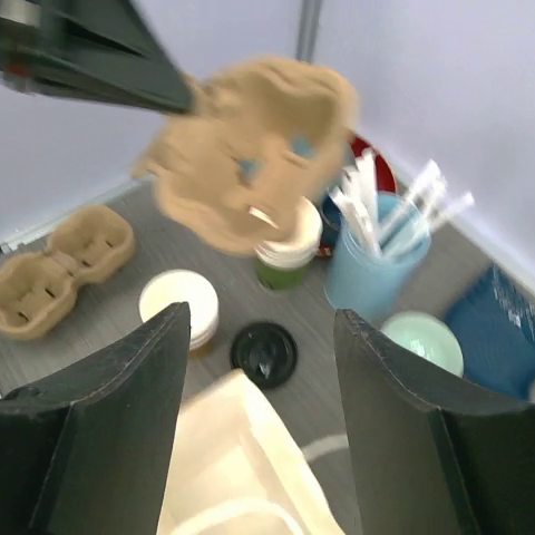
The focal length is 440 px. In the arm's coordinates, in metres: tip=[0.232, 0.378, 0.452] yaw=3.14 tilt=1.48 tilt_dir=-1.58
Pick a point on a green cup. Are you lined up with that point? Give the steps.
Green cup: at (282, 261)
Spot straight below the gripper: (239, 495)
Gap right in the picture ~ 0.042 m
Gap up in the picture ~ 0.246 m
Picture right, in the arm's axes = (cos(yaw), sin(yaw)) = (cos(3.14), sin(3.14)) = (-1.000, 0.002)
Picture up, in the arm's axes = (-sin(yaw), cos(yaw)) = (-0.002, -1.000)
Move = gap right * picture right + gap up * picture up = 0.042 * (-1.000, 0.002) + 0.246 * (-0.002, -1.000) = (-0.042, -0.246) m
Goal = tip + move = (0.232, 0.378) + (-0.042, -0.246) = (0.190, 0.132) m
Length of the move = sqrt((-0.042)**2 + (-0.246)**2) = 0.250 m
Lined up (within 0.02 m)? 0.250 >= 0.02, so no
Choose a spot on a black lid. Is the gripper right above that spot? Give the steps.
Black lid: at (264, 351)
Spot straight below the gripper: (239, 495)
Gap right in the picture ~ 0.025 m
Gap up in the picture ~ 0.158 m
Picture right, in the arm's axes = (cos(yaw), sin(yaw)) = (cos(3.14), sin(3.14)) = (-1.000, 0.002)
Picture up, in the arm's axes = (-sin(yaw), cos(yaw)) = (-0.002, -1.000)
Move = gap right * picture right + gap up * picture up = 0.025 * (-1.000, 0.002) + 0.158 * (-0.002, -1.000) = (-0.025, -0.158) m
Goal = tip + move = (0.232, 0.378) + (-0.025, -0.158) = (0.207, 0.220) m
Length of the move = sqrt((-0.025)**2 + (-0.158)**2) = 0.160 m
Lined up (within 0.02 m)? 0.160 >= 0.02, so no
